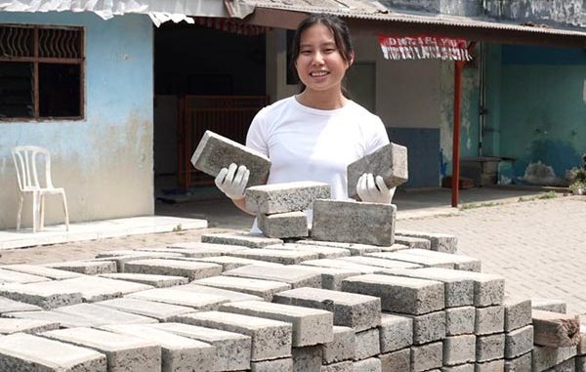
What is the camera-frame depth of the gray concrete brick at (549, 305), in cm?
621.1
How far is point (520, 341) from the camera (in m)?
5.469
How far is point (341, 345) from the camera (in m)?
4.551
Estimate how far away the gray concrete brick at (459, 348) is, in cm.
515.6
